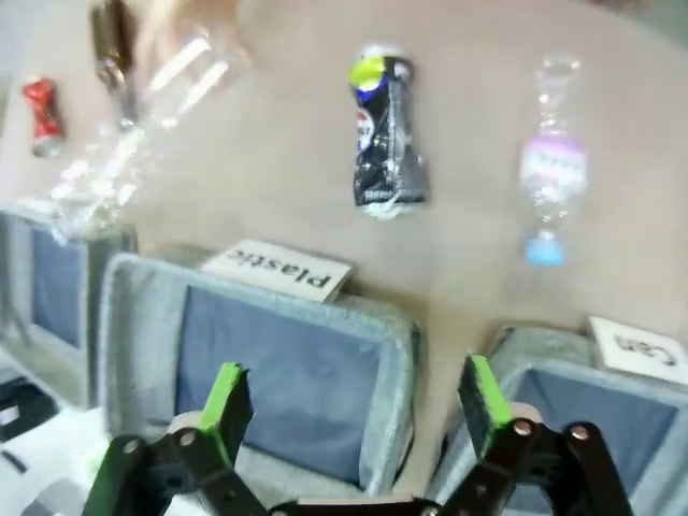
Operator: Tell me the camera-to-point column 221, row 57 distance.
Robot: ~36.5 cm
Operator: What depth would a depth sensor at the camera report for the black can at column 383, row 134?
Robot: ~28.5 cm
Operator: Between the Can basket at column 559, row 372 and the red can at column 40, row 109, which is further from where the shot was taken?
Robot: the red can
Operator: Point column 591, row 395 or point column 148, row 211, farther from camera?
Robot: point column 148, row 211
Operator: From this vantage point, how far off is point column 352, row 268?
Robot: ~35.3 cm
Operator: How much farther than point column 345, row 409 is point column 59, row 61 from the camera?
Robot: ~7.3 cm
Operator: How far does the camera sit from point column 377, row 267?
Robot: ~34.7 cm
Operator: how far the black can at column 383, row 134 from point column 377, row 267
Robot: ~11.8 cm
